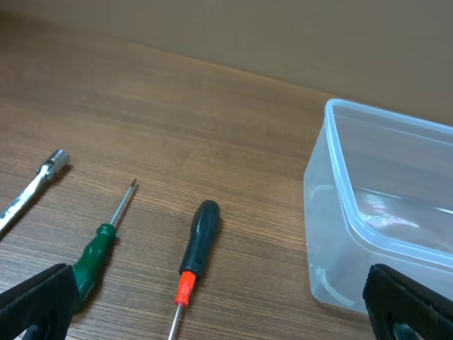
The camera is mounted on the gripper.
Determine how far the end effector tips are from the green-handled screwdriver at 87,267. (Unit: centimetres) About 16.0 cm
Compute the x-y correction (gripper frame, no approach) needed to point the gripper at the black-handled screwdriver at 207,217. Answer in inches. 0.5 in left, 3.3 in down
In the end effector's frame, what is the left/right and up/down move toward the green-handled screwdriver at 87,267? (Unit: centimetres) 9.7 cm left, 8.6 cm down
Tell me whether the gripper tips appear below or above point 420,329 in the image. Above
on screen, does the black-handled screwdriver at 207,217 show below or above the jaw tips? Above
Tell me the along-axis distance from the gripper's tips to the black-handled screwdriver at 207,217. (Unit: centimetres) About 15.3 cm
